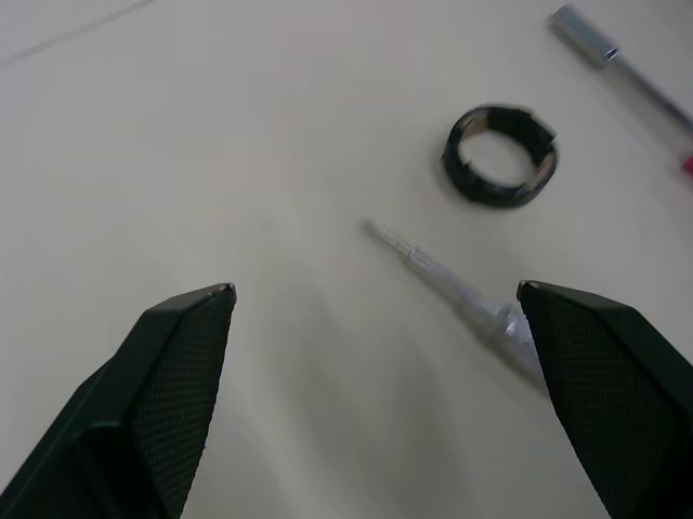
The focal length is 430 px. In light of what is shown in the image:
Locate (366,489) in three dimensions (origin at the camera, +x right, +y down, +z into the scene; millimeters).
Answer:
(7, 67, 125)

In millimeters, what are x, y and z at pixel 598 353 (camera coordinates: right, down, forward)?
(44, 15, 71)

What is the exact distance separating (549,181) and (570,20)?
8.5cm

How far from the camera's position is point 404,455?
12.8cm

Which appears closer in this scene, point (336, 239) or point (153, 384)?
point (153, 384)

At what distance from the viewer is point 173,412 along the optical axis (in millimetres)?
67

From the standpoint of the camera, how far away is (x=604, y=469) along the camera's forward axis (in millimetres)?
69

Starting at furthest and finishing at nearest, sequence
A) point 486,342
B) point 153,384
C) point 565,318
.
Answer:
1. point 486,342
2. point 565,318
3. point 153,384

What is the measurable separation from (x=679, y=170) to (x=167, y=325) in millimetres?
197

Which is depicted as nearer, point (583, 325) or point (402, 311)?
point (583, 325)

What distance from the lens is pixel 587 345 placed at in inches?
2.92

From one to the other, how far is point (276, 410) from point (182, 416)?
0.066 metres

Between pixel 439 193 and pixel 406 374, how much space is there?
7.0cm

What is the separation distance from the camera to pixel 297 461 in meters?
0.127

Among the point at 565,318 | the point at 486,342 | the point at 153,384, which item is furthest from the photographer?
the point at 486,342

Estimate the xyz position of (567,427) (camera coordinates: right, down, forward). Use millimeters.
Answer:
(43, 31, 80)

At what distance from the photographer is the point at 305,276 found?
5.88 inches

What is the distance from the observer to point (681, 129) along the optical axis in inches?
6.80

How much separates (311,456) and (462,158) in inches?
4.57

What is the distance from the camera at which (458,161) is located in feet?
0.515

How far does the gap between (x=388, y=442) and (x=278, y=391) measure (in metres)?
0.037

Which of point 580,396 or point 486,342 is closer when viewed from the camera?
point 580,396

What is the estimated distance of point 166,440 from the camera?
64 mm
